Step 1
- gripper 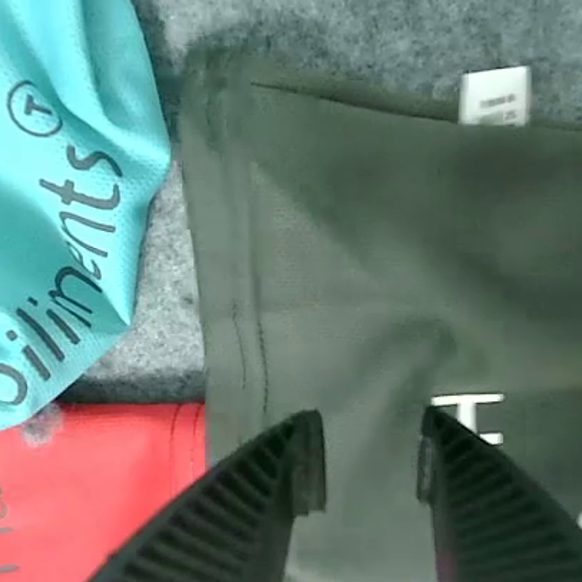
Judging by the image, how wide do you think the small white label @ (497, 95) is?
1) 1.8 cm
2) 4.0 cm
1)
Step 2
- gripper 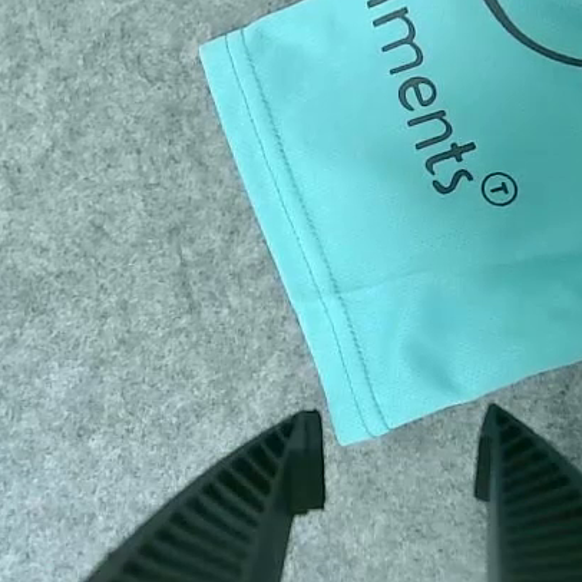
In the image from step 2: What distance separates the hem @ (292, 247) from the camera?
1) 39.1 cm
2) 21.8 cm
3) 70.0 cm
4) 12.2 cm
2)
